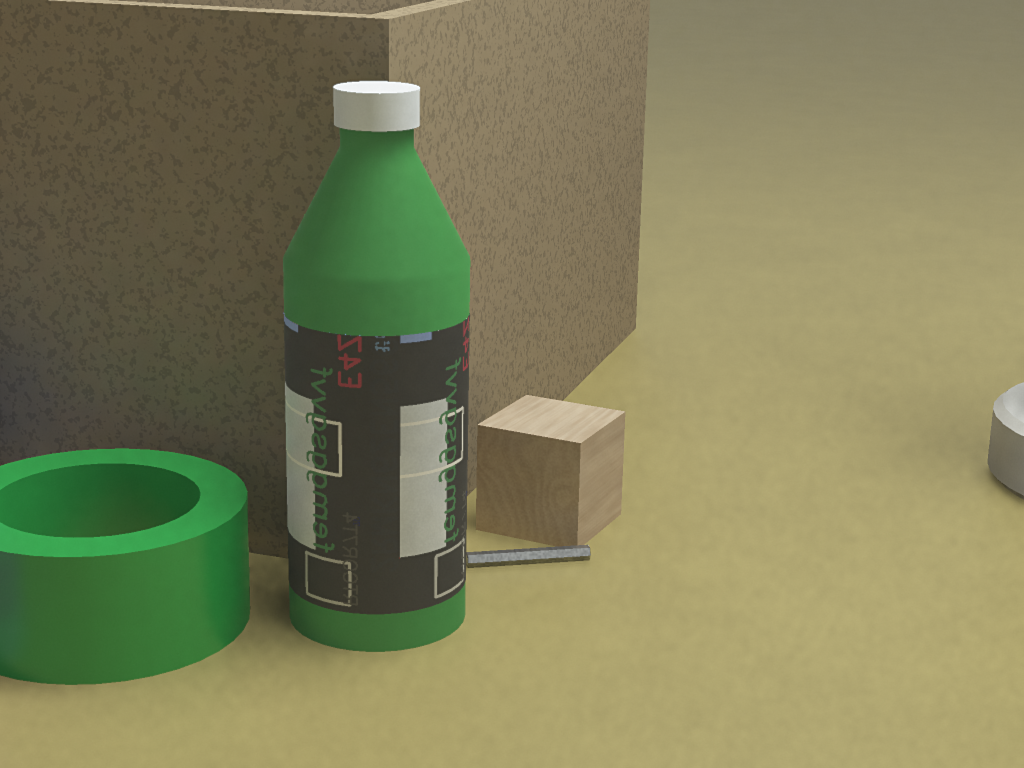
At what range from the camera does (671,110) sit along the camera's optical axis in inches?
76.26

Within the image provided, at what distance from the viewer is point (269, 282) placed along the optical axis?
685 mm

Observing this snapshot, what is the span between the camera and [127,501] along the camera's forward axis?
687 millimetres

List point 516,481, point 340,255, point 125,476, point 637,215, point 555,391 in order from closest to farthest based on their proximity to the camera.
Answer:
point 340,255, point 125,476, point 516,481, point 555,391, point 637,215

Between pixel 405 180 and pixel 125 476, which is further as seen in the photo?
pixel 125 476

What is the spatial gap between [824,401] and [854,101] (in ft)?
3.85

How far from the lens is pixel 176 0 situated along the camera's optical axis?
1.09 metres

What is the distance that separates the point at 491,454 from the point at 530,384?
0.13 metres

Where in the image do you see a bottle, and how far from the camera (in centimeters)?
[376, 390], 60.7 centimeters

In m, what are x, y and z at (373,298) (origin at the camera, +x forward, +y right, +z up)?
(0.598, -0.047, 0.029)

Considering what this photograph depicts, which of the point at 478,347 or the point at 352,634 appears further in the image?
the point at 478,347

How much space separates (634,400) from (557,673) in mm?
324

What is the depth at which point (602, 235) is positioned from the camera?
0.97 meters

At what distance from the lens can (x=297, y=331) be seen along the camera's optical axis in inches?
24.18

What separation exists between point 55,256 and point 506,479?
0.679 feet

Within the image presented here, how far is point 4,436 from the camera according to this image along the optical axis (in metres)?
0.74

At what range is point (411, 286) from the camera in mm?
599

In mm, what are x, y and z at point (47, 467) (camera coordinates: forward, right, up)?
(676, -180, -32)
